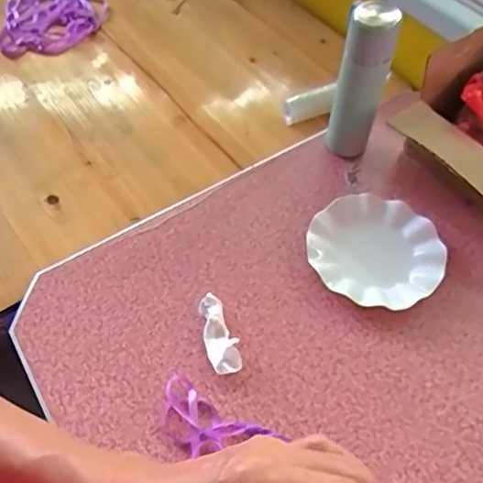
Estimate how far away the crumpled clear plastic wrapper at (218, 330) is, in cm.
72.3
